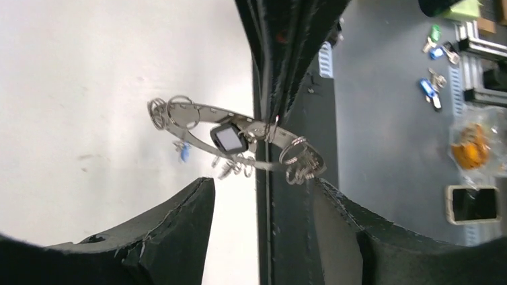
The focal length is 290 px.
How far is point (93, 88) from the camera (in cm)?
38.3
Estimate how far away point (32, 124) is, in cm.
35.2
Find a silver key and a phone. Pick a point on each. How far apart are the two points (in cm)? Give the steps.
Silver key: pixel (430, 44), depth ≈ 65.8 cm
Phone: pixel (472, 204), depth ≈ 63.2 cm
Gap across the image ≈ 36.7 cm
Depth gap = 65.8 − 63.2 = 2.6 cm
Straight-line distance = √(gap across the image² + depth gap²) = √(36.7² + 2.6²) = 36.8 cm
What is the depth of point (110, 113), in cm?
38.7
